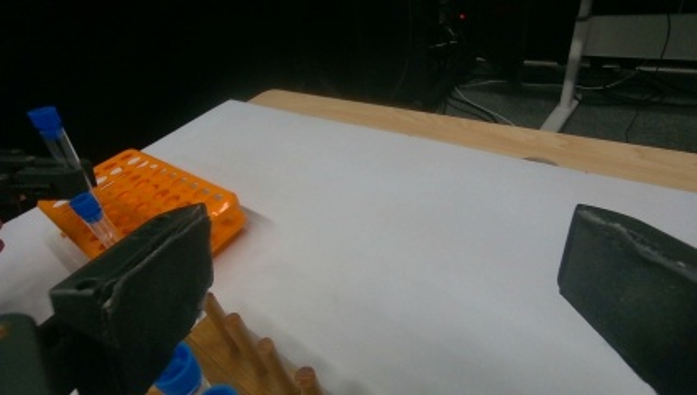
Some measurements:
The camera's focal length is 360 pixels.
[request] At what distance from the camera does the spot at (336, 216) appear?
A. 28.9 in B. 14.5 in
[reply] B
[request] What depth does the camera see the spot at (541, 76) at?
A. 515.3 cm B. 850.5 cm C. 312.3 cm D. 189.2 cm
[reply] D
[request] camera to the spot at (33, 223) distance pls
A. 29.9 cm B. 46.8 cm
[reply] B
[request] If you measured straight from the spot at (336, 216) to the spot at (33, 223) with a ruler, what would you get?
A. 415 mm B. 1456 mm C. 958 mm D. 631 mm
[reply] A
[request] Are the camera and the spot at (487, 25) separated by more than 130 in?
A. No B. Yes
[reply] A
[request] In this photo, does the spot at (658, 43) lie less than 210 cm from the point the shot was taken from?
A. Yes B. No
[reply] A
